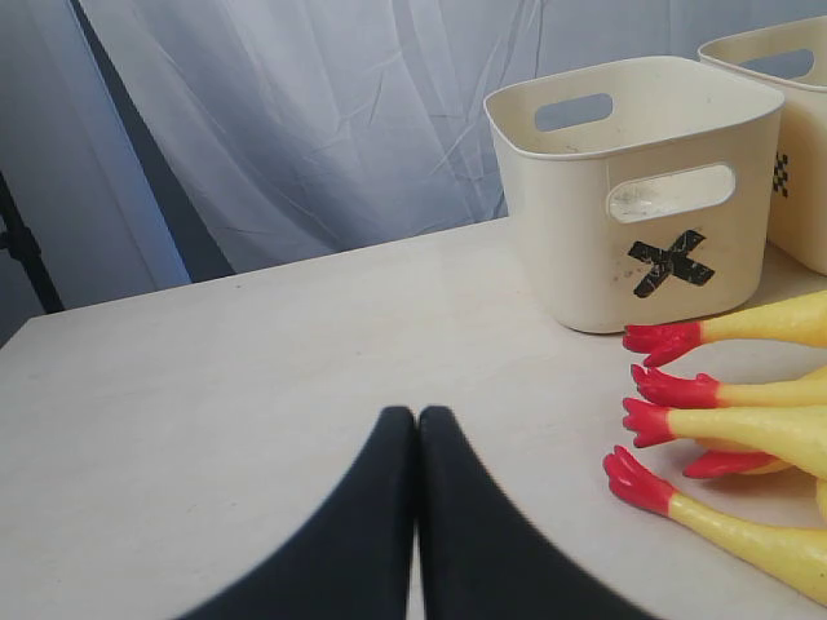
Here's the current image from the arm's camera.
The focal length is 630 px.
Query: I need the approach-axis distance from the fingertips to the red feet at x=633, y=483.
Result: about 16.5 centimeters
Query: I need to line up with the red feet at x=633, y=483. How far sideways?
Result: right 11.0 centimeters
